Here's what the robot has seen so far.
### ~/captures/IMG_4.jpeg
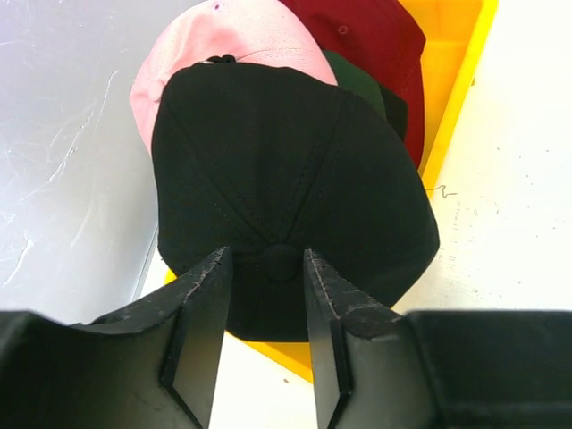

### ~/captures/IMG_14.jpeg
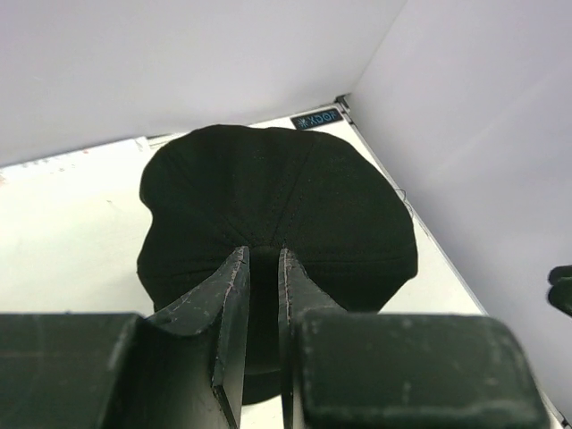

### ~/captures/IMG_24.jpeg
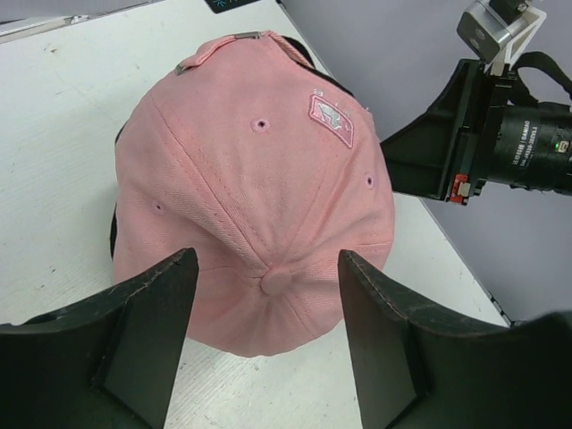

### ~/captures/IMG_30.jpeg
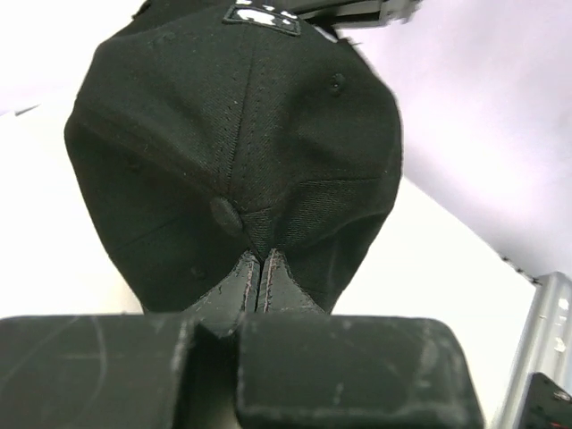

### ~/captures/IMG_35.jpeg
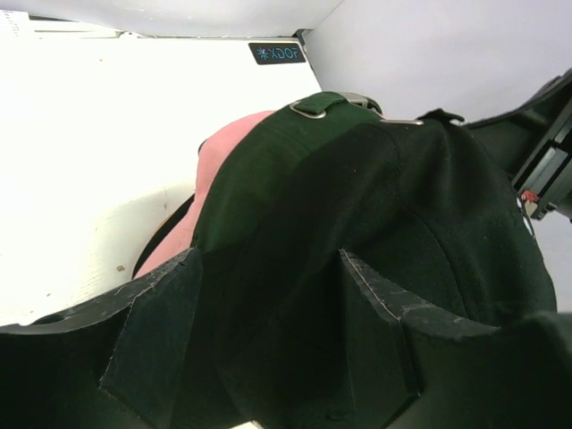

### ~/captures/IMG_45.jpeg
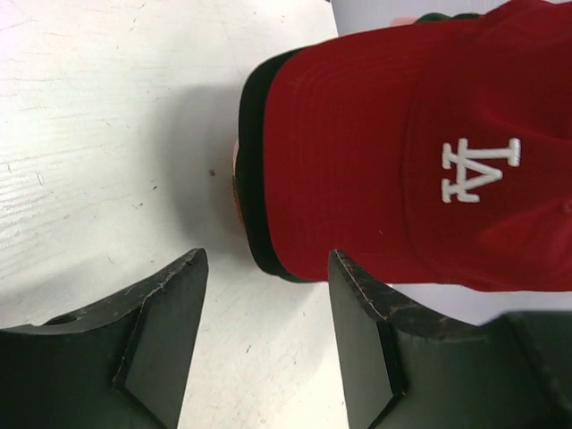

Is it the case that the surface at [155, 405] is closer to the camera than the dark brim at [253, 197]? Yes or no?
yes

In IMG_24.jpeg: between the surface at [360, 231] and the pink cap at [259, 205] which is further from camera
the surface at [360, 231]

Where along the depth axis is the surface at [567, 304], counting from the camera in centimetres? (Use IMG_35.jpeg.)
47.3 centimeters

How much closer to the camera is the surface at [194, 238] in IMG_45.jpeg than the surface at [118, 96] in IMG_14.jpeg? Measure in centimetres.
22.4 centimeters

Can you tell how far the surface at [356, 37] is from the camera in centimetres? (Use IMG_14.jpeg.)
58.5 centimeters

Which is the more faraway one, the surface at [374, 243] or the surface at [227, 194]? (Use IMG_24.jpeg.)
the surface at [374, 243]

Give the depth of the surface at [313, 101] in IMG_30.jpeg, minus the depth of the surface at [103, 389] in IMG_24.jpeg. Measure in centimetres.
7.5 centimeters

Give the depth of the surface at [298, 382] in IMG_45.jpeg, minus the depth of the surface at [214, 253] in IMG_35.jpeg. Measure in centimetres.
17.8 centimeters

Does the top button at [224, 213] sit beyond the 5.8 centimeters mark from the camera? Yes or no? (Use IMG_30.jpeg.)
yes

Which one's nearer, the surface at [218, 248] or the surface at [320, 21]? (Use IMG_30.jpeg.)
the surface at [218, 248]

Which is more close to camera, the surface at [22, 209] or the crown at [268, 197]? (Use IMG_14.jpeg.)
the crown at [268, 197]

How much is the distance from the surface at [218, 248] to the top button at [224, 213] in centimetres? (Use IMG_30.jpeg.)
2.4 centimeters

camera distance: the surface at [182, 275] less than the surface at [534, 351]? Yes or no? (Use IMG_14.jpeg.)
yes

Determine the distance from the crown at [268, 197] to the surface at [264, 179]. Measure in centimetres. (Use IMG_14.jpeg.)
1.1 centimeters

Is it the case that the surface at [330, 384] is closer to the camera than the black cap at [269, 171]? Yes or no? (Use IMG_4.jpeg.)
yes

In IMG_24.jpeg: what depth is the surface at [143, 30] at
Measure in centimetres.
41.6 centimeters

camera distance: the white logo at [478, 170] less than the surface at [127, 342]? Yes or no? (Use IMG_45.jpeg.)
no

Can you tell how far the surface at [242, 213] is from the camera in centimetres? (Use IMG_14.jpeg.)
16.2 centimeters

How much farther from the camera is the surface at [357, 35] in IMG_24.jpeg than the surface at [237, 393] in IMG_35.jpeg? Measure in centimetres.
37.0 centimeters

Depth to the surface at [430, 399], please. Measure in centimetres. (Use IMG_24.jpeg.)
6.3 centimeters

